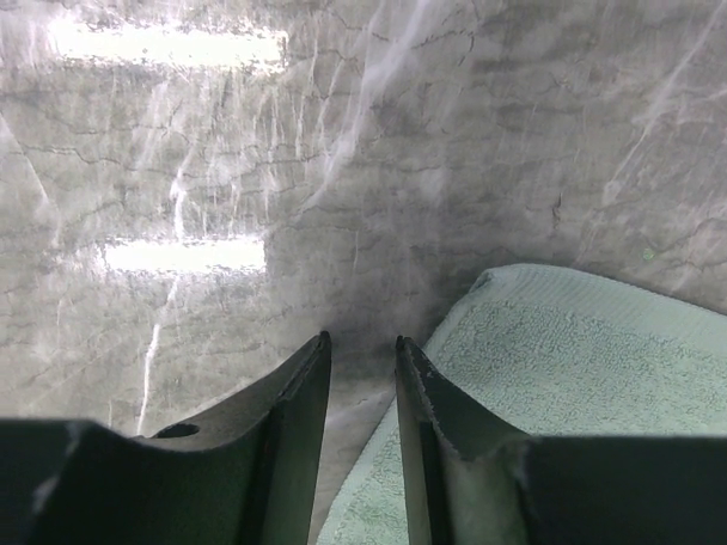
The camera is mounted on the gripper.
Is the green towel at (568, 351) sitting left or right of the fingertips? Right
